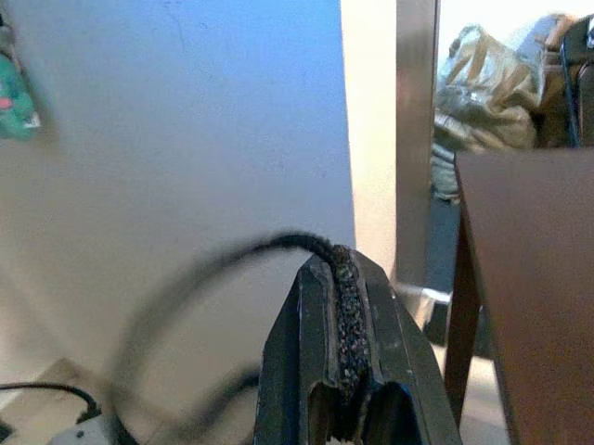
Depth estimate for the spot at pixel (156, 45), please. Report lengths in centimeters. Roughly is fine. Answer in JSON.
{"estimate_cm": 38}
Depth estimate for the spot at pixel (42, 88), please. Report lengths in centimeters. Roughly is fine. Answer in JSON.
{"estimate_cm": 50}
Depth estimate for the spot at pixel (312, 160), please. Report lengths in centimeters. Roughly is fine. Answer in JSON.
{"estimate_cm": 34}
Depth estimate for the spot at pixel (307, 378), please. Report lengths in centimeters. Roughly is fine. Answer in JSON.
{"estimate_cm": 7}
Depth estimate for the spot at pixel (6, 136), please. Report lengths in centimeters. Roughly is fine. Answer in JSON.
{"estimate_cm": 51}
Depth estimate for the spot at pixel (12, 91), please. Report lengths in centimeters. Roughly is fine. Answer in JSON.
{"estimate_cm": 48}
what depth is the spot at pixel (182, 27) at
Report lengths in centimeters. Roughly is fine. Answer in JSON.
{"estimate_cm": 35}
